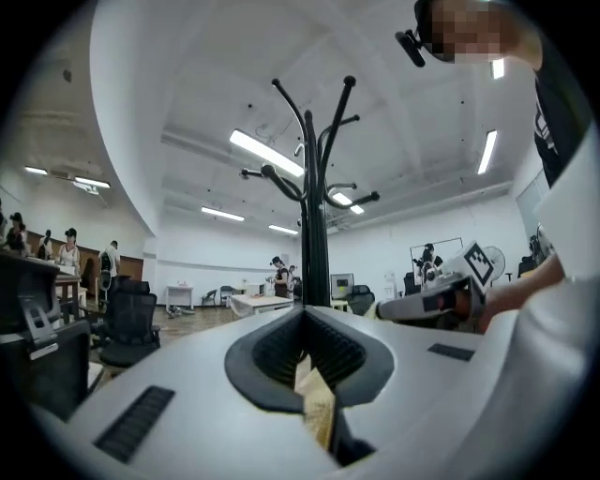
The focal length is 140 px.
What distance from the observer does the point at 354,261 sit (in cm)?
457.9

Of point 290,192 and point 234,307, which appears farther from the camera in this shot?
point 234,307

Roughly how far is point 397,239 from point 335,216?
7.110 ft

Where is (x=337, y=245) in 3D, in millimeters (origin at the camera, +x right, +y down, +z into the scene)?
(1415, 179, 5219)

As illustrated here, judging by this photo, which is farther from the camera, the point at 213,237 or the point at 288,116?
the point at 213,237

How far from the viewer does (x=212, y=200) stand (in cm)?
371.8

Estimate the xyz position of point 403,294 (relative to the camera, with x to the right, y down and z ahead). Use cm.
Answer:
(282.7, 149.7, 322.8)

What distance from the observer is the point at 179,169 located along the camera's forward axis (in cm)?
243.0

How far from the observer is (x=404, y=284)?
3.29 metres

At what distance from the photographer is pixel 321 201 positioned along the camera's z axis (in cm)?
26.7

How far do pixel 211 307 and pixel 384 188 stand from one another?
261.58 inches

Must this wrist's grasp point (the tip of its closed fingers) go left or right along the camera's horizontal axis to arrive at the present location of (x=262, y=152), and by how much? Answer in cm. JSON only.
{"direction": "left", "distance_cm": 50.8}

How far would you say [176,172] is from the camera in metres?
2.51

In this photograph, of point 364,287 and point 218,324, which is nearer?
point 364,287

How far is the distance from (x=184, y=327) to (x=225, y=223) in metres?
3.58

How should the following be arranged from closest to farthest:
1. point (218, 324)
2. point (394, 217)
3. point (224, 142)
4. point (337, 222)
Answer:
point (224, 142) → point (218, 324) → point (394, 217) → point (337, 222)

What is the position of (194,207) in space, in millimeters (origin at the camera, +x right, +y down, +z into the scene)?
(-3392, -1053, 3842)

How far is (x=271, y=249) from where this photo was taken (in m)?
5.91

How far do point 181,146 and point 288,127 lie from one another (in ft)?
6.51

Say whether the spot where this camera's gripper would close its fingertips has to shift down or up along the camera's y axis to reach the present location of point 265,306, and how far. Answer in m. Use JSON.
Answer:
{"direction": "down", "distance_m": 0.974}

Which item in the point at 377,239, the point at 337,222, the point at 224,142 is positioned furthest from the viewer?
the point at 337,222

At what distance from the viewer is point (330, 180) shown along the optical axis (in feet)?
11.42

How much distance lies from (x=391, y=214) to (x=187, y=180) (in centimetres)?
545.9

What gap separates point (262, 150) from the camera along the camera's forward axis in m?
1.64

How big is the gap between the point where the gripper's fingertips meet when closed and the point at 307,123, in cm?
48.1

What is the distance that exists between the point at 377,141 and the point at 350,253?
3509mm

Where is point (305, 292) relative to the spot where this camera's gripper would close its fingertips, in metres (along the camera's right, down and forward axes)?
(0.000, 0.039, 0.134)
